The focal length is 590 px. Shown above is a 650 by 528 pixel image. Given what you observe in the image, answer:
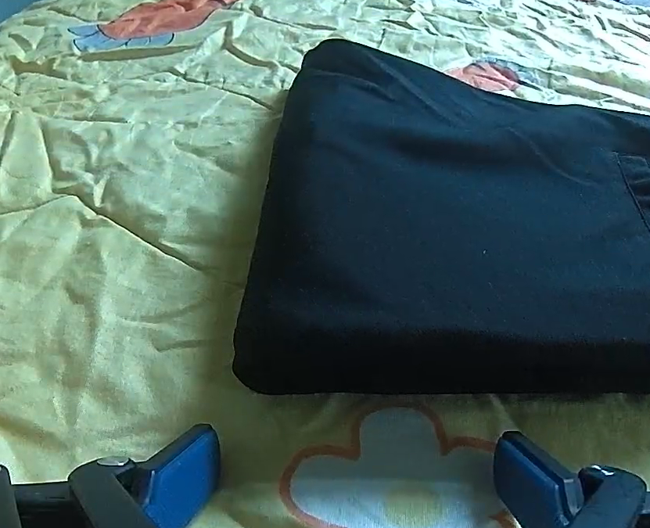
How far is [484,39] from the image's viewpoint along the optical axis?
17.26 inches

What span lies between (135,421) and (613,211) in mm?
188

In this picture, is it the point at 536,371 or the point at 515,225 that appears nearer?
the point at 536,371

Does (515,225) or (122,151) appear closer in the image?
(515,225)

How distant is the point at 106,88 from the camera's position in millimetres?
323

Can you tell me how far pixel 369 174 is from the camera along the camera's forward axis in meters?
0.203

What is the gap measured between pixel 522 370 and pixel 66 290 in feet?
0.502

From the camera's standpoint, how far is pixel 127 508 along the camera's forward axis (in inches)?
3.28

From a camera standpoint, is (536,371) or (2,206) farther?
(2,206)

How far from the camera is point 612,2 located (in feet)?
2.116

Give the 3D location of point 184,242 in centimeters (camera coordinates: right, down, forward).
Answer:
(-5.3, -0.9, 21.7)

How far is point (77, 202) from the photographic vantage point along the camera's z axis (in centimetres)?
23.4

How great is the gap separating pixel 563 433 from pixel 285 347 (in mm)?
86

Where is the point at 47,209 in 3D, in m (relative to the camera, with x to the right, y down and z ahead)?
(-0.117, -0.025, 0.228)

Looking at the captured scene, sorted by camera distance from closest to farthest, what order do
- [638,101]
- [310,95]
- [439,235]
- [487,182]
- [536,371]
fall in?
[536,371] < [439,235] < [487,182] < [310,95] < [638,101]

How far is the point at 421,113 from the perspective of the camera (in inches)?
10.12

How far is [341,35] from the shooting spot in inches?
16.03

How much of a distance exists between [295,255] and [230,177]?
9.2 cm

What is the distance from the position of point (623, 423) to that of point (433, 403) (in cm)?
6.2

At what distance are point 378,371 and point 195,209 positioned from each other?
0.366 feet

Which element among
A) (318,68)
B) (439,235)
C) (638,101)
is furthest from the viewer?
(638,101)

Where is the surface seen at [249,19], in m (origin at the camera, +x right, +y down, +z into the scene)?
(-0.059, -0.186, 0.418)

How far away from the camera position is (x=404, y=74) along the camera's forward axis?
28.2 cm
